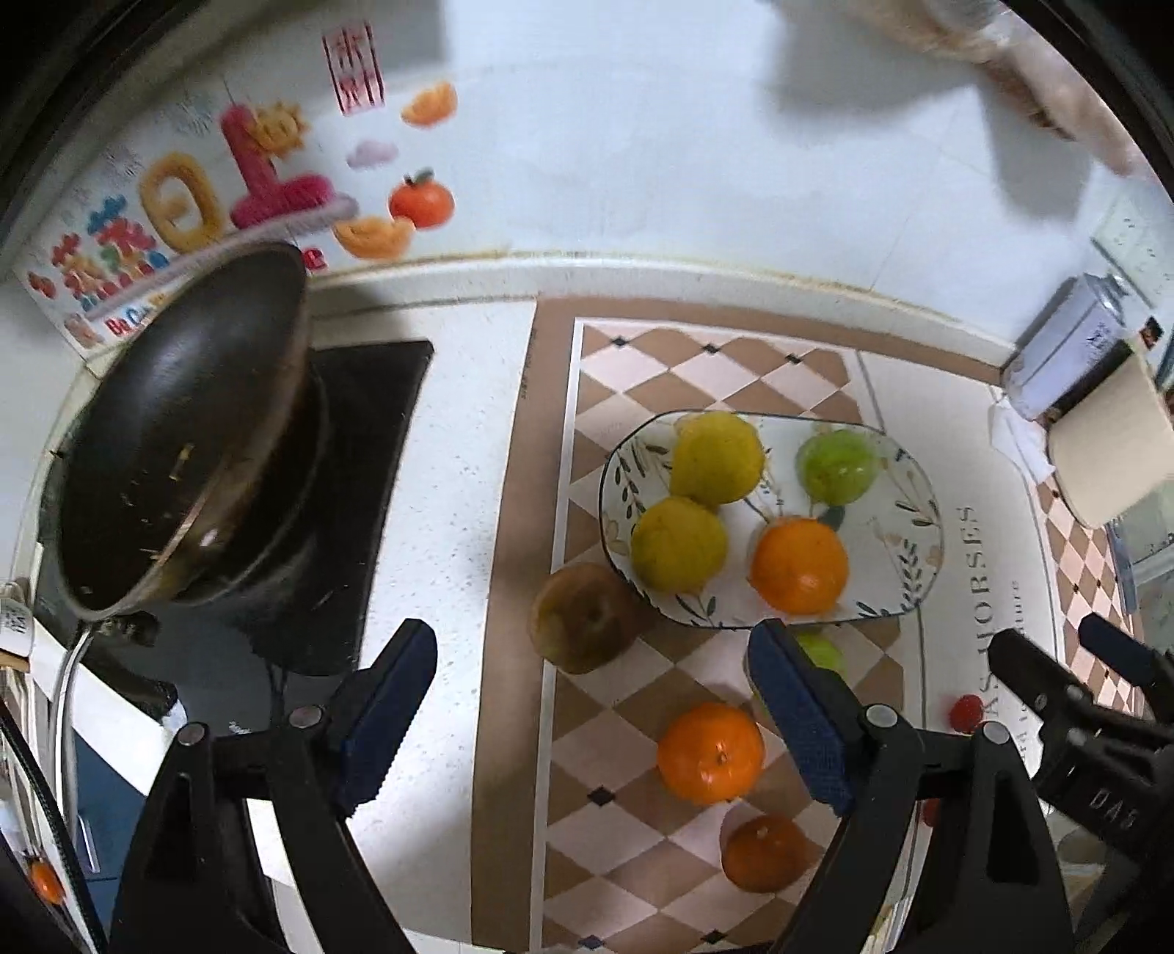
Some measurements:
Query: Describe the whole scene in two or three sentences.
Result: A kitchen counter is seen from above, with a dark pan tilted on a black stove on the left and a brown-and-pale diamond-patterned mat on the right. An oval plate with a leaf design holds yellow, green and orange fruit, and more fruit lies on the mat around it. Dark gripper jaws reach in from the bottom, and colourful stickers decorate the pale wall behind.
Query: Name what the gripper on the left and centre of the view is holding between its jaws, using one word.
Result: Nothing
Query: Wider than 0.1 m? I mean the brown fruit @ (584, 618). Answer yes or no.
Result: no
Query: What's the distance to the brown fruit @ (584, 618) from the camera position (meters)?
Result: 0.232
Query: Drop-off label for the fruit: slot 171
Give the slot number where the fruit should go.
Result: The fruit should go in slot 171.
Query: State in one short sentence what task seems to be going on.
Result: Fruit seems to be being sorted onto or off a plate on a kitchen counter.
